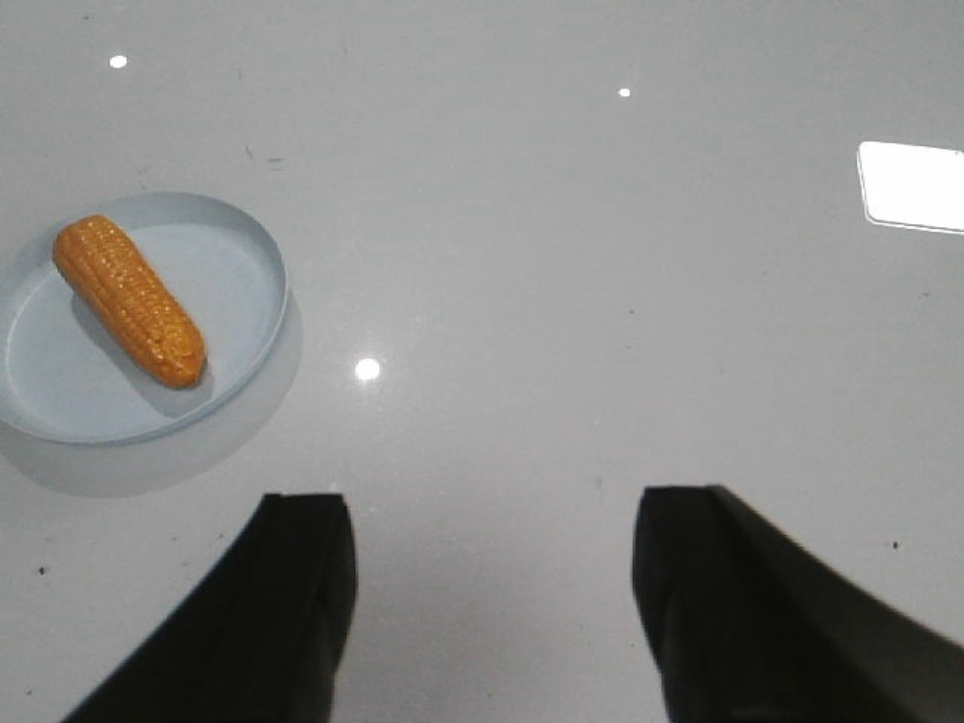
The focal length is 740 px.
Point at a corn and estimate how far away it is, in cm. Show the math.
Pixel: (98, 259)
Endpoints: (104, 326), (160, 280)
Size in pixels = sqrt((160 - 104)^2 + (326 - 280)^2) = 72 px
Real size: about 4.0 cm
Distance = focal length * real size / size in pixels = 740 * 4.0 / 72 = 41.1 cm
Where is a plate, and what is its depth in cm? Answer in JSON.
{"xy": [71, 387], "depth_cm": 43.4}
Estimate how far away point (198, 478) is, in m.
0.403
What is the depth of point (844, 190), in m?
0.518
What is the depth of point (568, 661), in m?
0.349
